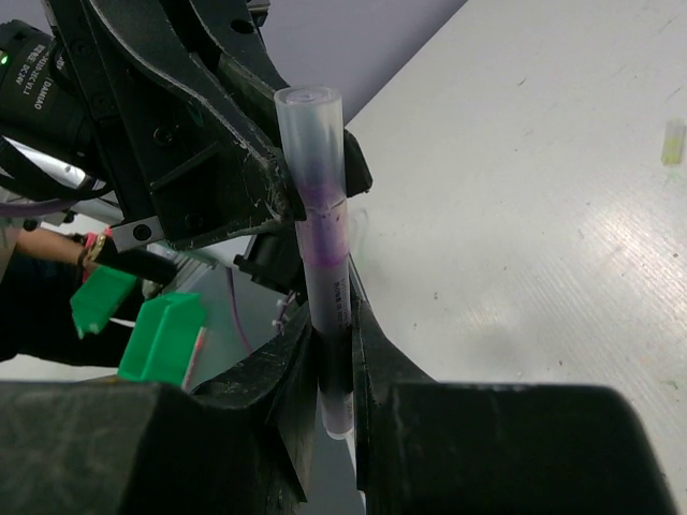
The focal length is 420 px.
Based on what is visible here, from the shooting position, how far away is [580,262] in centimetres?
38.8

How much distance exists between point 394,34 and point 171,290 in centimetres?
71.8

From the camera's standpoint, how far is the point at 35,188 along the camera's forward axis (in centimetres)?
20.5

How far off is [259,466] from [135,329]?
0.849m

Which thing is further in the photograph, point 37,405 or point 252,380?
point 252,380

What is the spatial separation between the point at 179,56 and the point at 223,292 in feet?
2.367

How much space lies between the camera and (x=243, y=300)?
2.452ft

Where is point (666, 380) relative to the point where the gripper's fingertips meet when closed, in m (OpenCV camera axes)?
(0.241, 0.075, 0.163)

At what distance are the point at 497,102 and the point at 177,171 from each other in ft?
1.616

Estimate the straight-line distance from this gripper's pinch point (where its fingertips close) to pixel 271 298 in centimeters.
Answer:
56.0

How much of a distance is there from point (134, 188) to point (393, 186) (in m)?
0.470

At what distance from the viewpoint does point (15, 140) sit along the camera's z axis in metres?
0.200

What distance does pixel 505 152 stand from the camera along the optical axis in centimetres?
49.2

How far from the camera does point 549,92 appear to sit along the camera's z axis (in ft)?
1.576

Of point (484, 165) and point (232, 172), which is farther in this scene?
point (484, 165)

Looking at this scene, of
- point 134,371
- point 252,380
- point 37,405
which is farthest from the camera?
point 134,371

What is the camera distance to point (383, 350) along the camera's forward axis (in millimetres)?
98

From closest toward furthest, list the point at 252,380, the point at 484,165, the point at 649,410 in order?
1. the point at 252,380
2. the point at 649,410
3. the point at 484,165

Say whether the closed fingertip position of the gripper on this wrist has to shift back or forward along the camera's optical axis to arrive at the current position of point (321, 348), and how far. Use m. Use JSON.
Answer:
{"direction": "back", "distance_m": 0.025}

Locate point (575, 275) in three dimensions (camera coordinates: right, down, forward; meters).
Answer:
(0.206, 0.018, 0.386)

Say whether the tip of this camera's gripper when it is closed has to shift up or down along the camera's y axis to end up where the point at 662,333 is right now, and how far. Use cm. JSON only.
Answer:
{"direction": "down", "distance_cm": 4.2}

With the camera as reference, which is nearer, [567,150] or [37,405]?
[37,405]

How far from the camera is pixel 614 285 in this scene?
360mm

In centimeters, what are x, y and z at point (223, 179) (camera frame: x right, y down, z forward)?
(-3.6, -2.1, 11.9)

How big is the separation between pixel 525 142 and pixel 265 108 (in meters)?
0.439

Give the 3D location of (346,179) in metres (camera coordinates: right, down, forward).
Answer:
(-0.001, -0.017, 0.095)

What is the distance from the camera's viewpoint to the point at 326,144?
85 millimetres
